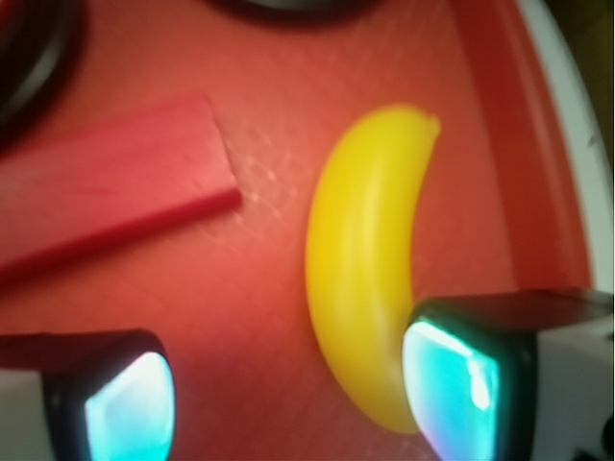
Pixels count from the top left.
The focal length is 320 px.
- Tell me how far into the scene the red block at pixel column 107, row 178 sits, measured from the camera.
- Roughly 7.9 centimeters.
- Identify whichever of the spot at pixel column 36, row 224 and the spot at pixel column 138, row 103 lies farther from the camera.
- The spot at pixel column 138, row 103.
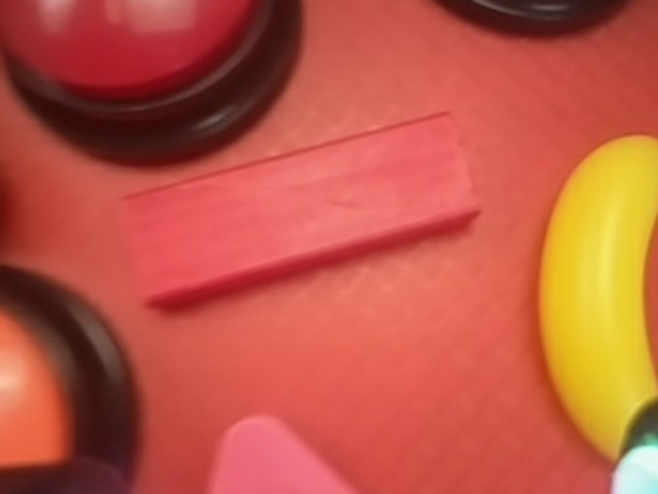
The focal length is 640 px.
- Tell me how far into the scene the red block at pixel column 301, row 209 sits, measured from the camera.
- Roughly 16.9 centimeters.
